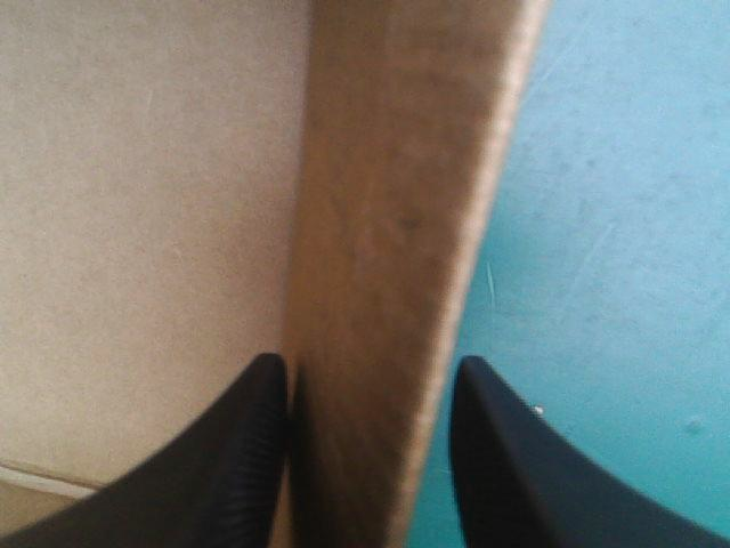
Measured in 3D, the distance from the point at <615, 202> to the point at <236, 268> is 0.11 m.
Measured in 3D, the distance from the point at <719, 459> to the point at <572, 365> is 0.05 m.
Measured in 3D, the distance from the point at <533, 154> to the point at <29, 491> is 0.19 m.
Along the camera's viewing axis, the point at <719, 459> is 0.17 m out.
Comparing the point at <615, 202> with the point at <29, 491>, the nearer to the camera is the point at <615, 202>.
